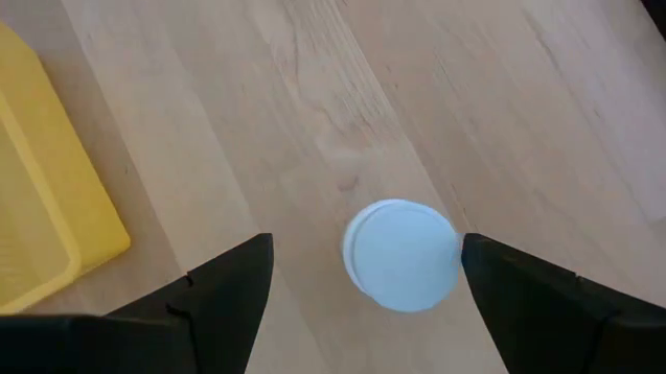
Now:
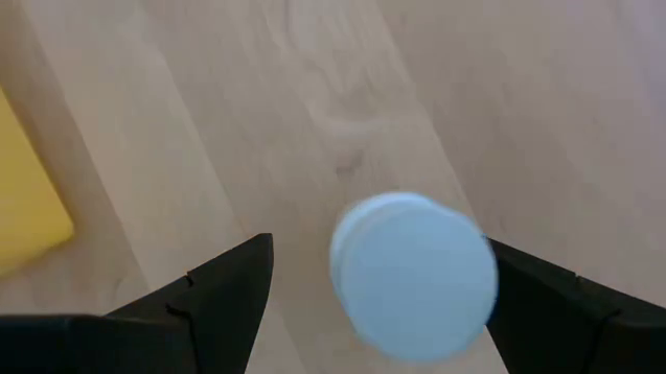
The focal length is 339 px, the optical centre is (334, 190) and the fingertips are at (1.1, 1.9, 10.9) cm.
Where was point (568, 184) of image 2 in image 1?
[530, 194]
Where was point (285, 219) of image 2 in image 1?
[300, 229]
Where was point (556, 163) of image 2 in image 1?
[520, 178]
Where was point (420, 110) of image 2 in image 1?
[405, 139]
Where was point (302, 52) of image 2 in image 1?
[309, 97]
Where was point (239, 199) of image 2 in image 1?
[262, 213]
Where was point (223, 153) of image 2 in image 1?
[248, 177]
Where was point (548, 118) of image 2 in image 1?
[511, 143]
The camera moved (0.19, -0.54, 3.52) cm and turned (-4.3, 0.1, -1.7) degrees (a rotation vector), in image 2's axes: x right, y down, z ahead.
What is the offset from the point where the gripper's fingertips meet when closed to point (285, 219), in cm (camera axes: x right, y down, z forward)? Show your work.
Same point in image 1: (300, 229)
Lens distortion: small
Without the rotation = (300, 229) rotated by (4.3, -0.1, 1.7) degrees = (299, 202)
Shift in y = 202 - 219 = -17 px
Pixels from centre = 202 - 190 = 12 px
Depth = (focal length * move down - pixels from centre * move ahead) / shift = (339 * (-0.54) - 12 * 3.52) / (-17) = (-183.06 - 42.24) / (-17) = -225.3 / (-17) = 13.3 cm
Right of the camera = (x - centre x) * depth / focal length = (285 - 334) * 13.3 / 339 = -1.9 cm
Down from the camera = (y - centre y) * depth / focal length = (219 - 190) * 13.3 / 339 = 1.1 cm
Offset = (right, down, depth) - fingertips = (-1.9, 1.1, 13.3) - (1.1, 1.9, 10.9) = (-3.0, -0.8, 2.4) cm
Would the fingertips close on that exact spot? no
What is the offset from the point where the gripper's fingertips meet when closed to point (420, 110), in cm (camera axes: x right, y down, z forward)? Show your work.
Same point in image 1: (405, 139)
Lens distortion: small
Without the rotation = (405, 139) rotated by (4.3, -0.1, 1.7) degrees = (407, 115)
Shift in x = 407 - 420 = -13 px
Pixels from centre = 407 - 334 = 73 px
Depth = (focal length * move right - pixels from centre * move ahead) / shift = (339 * 0.19 - 73 * 3.52) / (-13) = (64.41 - 256.96) / (-13) = -192.55 / (-13) = 14.8 cm
Right of the camera = (x - centre x) * depth / focal length = (420 - 334) * 14.8 / 339 = 3.8 cm
Down from the camera = (y - centre y) * depth / focal length = (110 - 190) * 14.8 / 339 = -3.5 cm
Offset = (right, down, depth) - fingertips = (3.8, -3.5, 14.8) - (1.1, 1.9, 10.9) = (2.7, -5.4, 3.9) cm
Would the fingertips close on that exact spot? no
